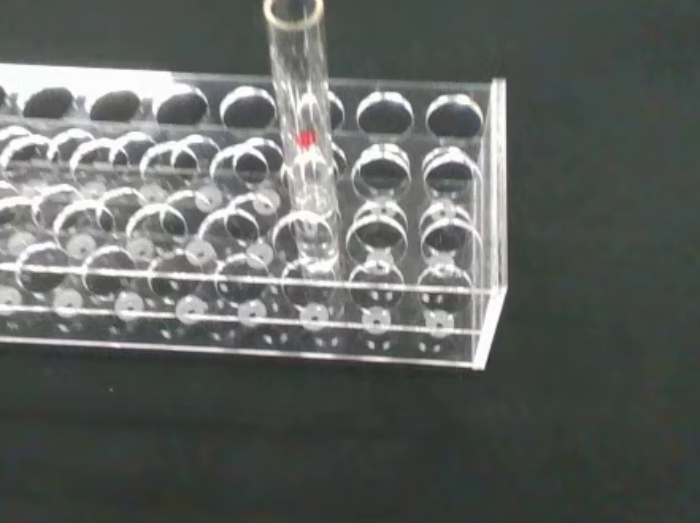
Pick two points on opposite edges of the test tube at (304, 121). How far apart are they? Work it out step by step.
Real span ≈ 1.6 cm
Opposite edges: (280, 123), (331, 119)
Apparent span = √((331 - 280)² + (123 - 119)²) = 51 px
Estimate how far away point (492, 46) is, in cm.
43.9
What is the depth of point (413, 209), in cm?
33.8
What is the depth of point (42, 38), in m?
0.449
